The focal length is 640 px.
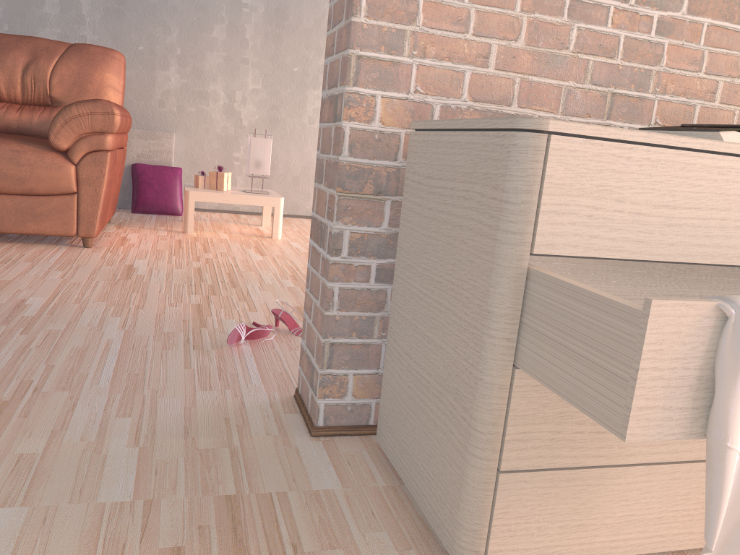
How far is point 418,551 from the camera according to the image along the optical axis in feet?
3.02

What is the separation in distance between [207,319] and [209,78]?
300 cm

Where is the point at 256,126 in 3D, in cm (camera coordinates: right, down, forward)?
(-82, -109, 462)

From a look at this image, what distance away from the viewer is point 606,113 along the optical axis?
128 centimetres

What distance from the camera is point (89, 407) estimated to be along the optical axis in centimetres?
127

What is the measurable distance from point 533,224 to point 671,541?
55cm

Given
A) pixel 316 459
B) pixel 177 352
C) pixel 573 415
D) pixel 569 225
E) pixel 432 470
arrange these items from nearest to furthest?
pixel 569 225
pixel 573 415
pixel 432 470
pixel 316 459
pixel 177 352

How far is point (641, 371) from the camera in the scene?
1.96 feet

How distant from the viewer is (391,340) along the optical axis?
3.80 feet

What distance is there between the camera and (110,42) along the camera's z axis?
4248 millimetres

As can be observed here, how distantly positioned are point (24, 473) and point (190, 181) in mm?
3770

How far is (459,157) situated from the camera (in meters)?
0.91

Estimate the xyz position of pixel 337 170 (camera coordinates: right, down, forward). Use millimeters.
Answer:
(-59, -194, 1156)

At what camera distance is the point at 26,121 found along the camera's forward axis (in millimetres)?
3189

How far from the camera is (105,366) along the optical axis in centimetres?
150

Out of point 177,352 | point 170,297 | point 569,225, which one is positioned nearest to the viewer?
point 569,225

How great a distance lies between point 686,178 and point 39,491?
3.36ft

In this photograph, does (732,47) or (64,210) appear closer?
(732,47)

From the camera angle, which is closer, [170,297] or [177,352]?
[177,352]

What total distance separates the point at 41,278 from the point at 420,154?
5.67 ft

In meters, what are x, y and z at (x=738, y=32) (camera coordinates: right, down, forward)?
(0.76, -0.51, 1.32)

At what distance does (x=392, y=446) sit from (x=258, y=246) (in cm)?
240

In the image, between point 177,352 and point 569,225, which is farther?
point 177,352
